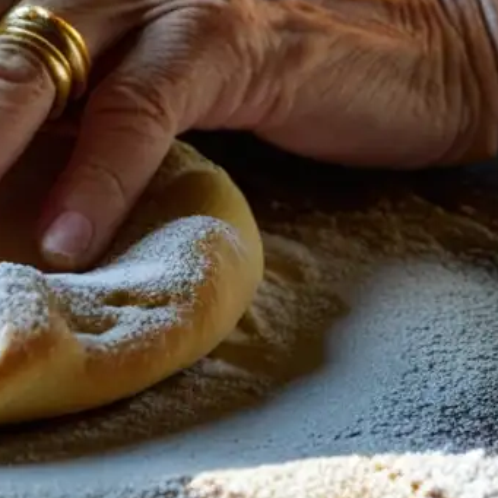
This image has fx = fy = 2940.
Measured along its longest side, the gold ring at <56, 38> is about 0.022 m.
